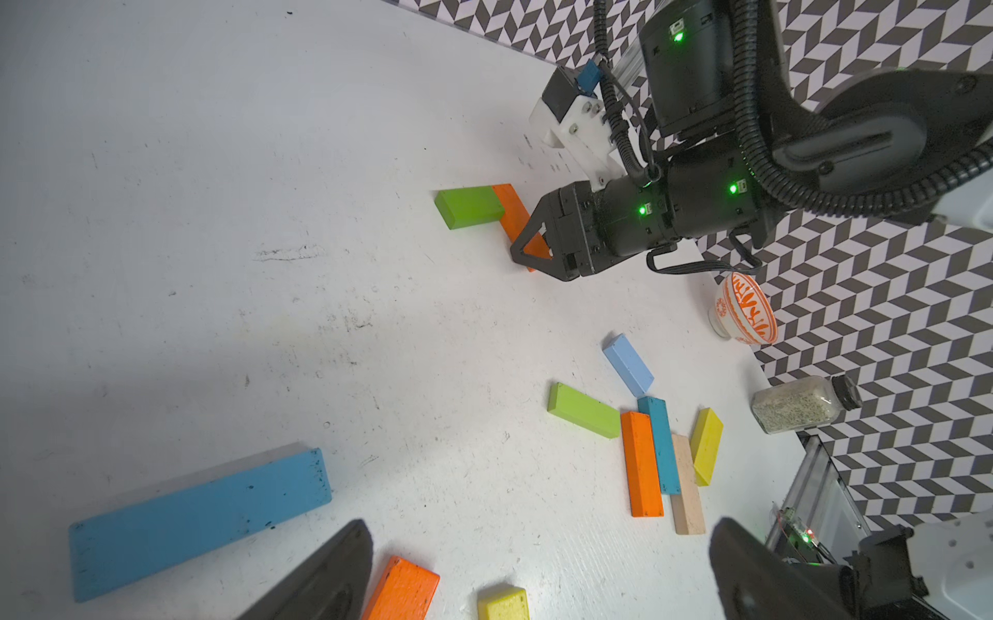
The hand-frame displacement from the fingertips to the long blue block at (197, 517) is 149 mm left, 53 mm down and 42 mm forward.
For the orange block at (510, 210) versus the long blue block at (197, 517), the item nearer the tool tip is the long blue block.
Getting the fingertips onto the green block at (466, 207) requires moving 55 mm left, 38 mm up and 274 mm forward.
